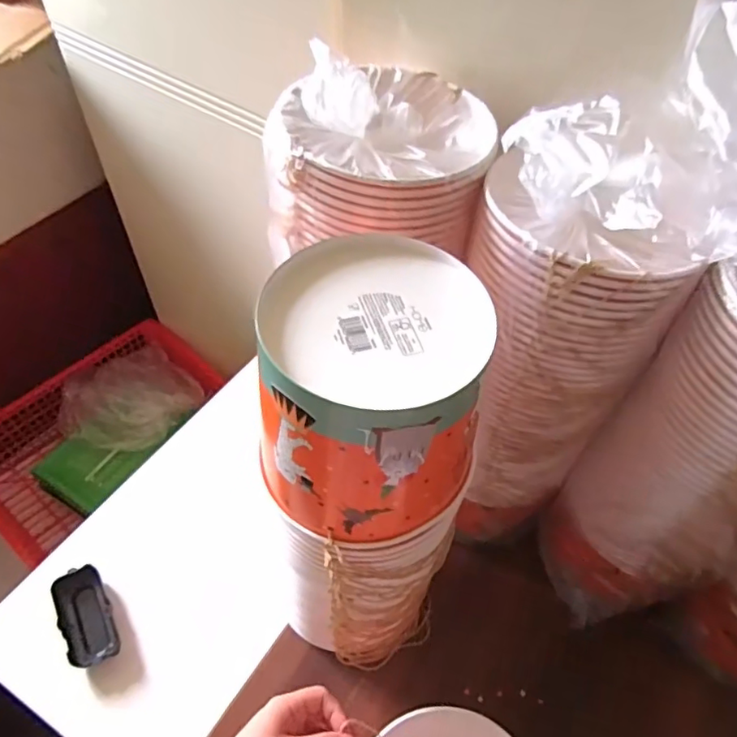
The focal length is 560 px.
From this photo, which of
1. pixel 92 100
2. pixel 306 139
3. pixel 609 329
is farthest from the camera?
pixel 92 100

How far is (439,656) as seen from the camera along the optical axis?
23.84 inches

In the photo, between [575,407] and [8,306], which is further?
[8,306]

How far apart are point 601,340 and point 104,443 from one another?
91.0 cm

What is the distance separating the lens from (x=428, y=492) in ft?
1.124

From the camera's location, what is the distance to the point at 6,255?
104.5 centimetres

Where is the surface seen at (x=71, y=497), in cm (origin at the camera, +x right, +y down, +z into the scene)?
(-54.3, 24.1, 101.0)

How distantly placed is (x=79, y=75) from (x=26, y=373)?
0.583m

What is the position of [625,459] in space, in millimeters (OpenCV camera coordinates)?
(226, 83, 487)

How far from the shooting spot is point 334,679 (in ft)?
1.917

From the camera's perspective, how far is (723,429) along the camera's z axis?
1.301 ft

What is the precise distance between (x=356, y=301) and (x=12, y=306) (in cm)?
100.6

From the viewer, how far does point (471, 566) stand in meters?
0.644

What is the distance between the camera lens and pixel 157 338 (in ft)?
4.057

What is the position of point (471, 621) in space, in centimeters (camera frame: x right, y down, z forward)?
(12.1, 29.7, 62.1)

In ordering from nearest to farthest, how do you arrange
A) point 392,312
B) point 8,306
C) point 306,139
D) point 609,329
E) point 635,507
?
point 392,312 < point 609,329 < point 306,139 < point 635,507 < point 8,306

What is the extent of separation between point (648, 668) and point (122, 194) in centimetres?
108.8

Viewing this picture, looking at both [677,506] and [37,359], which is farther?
[37,359]

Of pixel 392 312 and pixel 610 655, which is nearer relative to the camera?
pixel 392 312

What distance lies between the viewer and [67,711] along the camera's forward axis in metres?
0.572

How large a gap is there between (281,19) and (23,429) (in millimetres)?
916

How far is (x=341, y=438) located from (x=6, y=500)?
3.460ft

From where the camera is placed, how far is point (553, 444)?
1.634 ft
